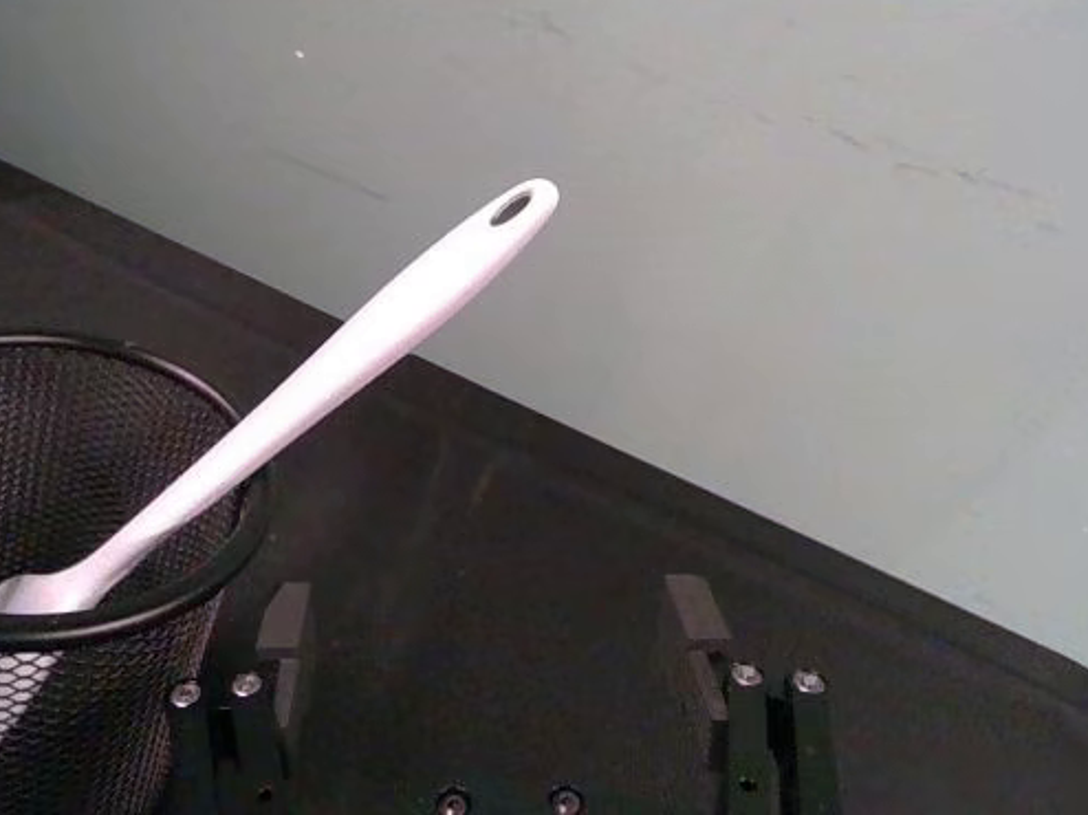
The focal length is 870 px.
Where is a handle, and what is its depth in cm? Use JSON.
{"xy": [417, 302], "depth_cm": 17.6}
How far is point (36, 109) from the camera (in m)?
0.84
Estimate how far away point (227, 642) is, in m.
0.27
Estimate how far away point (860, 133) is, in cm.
62.2
